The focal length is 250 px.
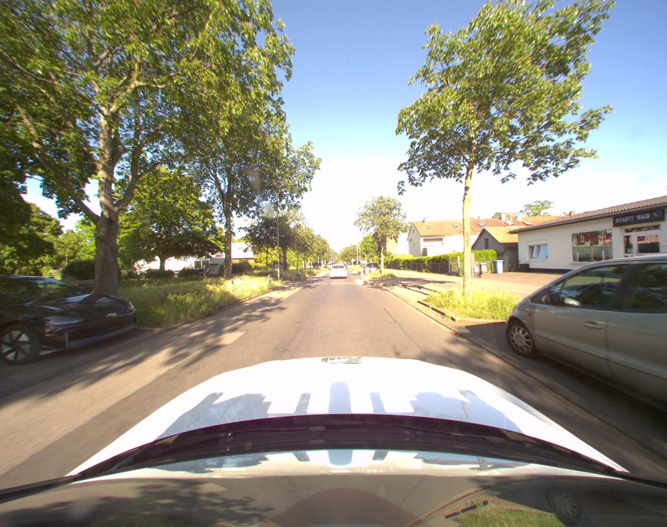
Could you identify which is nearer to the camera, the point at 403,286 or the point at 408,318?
the point at 408,318

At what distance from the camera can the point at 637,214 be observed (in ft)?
39.7

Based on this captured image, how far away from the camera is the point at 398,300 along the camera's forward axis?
1031 centimetres

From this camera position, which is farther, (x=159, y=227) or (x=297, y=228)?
(x=297, y=228)

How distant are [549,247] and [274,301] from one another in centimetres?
1893

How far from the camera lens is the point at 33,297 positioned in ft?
15.7

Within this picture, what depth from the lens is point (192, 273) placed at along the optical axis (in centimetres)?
2737

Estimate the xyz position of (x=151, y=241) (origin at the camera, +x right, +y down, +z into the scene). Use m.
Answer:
(-16.86, -1.81, 22.55)

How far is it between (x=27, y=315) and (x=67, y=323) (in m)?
0.57

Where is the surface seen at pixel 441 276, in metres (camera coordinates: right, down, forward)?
(8.35, 1.18, 20.12)

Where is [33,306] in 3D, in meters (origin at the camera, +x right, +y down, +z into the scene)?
(-5.41, 0.78, 4.43)

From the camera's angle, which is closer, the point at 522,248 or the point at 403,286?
the point at 403,286

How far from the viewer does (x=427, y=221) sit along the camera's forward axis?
1901 inches

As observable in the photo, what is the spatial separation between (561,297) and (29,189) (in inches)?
682

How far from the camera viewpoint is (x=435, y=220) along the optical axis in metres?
48.9

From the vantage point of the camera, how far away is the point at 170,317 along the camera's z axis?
6989 millimetres

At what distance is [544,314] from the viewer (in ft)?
11.4

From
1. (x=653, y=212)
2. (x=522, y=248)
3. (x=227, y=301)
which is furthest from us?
(x=522, y=248)

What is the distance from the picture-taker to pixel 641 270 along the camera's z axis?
2518mm

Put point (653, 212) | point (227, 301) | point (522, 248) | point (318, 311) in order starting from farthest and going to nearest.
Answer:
point (522, 248)
point (653, 212)
point (227, 301)
point (318, 311)

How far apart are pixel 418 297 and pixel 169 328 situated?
347 inches

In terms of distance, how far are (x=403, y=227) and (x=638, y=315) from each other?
2337cm

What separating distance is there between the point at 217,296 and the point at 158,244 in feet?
70.0
